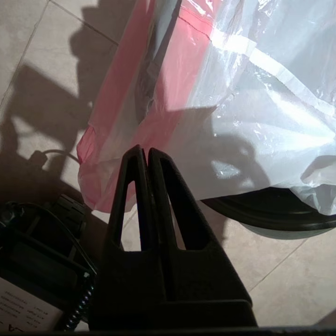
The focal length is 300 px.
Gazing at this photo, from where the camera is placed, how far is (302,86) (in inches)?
8.01

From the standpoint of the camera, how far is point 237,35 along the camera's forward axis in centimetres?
17.9

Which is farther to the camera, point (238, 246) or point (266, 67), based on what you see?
point (238, 246)

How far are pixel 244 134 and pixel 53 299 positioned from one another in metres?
0.287

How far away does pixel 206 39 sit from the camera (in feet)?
0.560

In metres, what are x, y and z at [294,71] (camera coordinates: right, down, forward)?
(0.077, -0.060, 0.199)

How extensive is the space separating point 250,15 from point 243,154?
82 mm

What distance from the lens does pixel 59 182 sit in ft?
1.771

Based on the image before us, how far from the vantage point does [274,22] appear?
7.41 inches

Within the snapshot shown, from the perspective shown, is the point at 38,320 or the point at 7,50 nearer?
the point at 38,320

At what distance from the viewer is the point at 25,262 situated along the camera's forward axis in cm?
34.5

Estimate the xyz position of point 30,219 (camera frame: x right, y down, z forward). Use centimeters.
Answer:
(-21.4, 8.0, 44.3)

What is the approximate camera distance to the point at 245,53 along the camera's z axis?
0.184 metres

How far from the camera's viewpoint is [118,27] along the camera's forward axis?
447mm

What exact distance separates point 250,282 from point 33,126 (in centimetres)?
53.0

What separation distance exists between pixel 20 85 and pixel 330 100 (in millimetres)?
444

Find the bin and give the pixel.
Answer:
(273, 212)

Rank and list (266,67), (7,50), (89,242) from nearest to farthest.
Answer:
(266,67) → (7,50) → (89,242)
